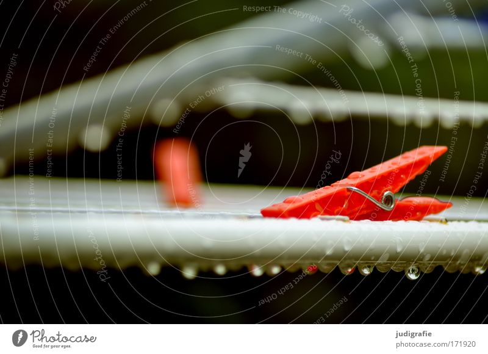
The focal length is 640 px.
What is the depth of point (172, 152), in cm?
25.7
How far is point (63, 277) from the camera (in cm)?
24.7
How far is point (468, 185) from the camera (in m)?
0.294
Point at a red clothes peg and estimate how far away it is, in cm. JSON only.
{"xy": [367, 191], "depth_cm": 23.5}
